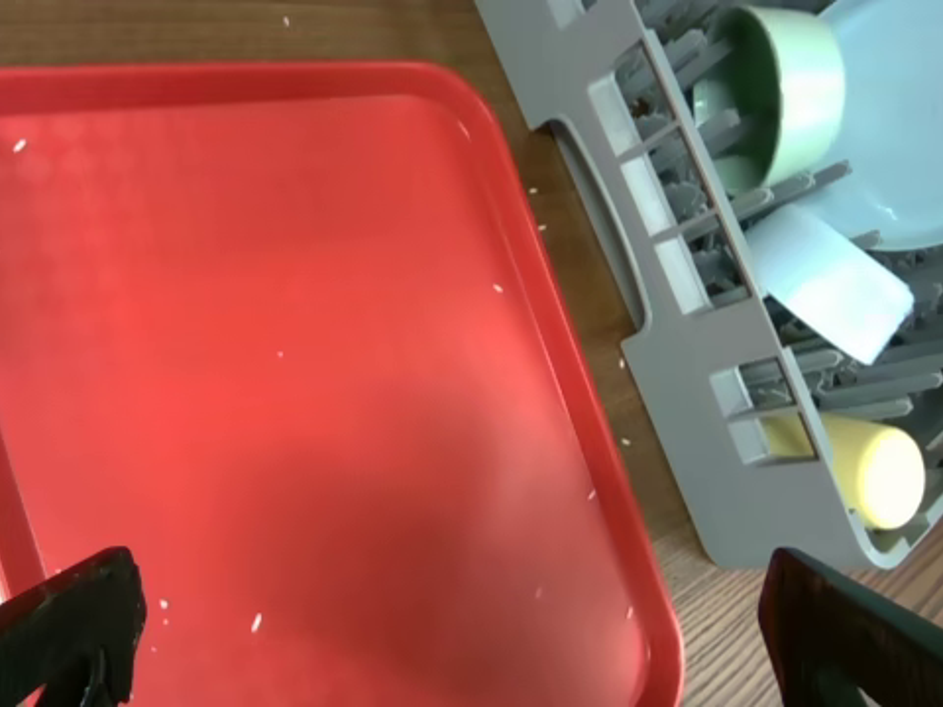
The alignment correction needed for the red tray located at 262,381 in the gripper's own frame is 9 centimeters to the left and 7 centimeters down.
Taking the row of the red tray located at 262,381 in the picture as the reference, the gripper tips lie below it.
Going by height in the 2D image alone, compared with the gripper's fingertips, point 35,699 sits lower.
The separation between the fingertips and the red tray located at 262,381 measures 22 centimeters.
